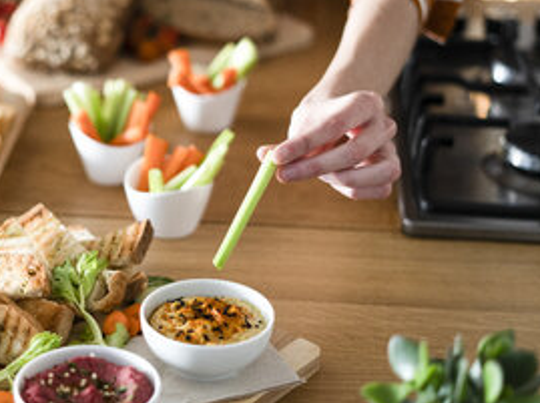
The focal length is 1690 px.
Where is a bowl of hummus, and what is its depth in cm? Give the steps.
Location: (87, 399)
Opposite edges: (15, 401), (159, 395)
Size in pixels = √((159 − 15)² + (401 − 395)²) = 144 px
Real size ≈ 10.9 cm
Depth = focal length × real size / size in pixels = 1690 × 10.9 / 144 = 127.9 cm
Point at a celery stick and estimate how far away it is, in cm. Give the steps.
Location: (243, 213)
Opposite edges: (215, 267), (270, 161)
Size in pixels = √((270 − 215)² + (267 − 161)²) = 119 px
Real size ≈ 10.1 cm
Depth = focal length × real size / size in pixels = 1690 × 10.1 / 119 = 143.4 cm
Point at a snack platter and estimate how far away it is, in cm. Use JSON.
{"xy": [121, 67], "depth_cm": 194.2}
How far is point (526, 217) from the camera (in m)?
1.576
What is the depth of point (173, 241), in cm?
157.5
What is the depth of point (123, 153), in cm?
165.5
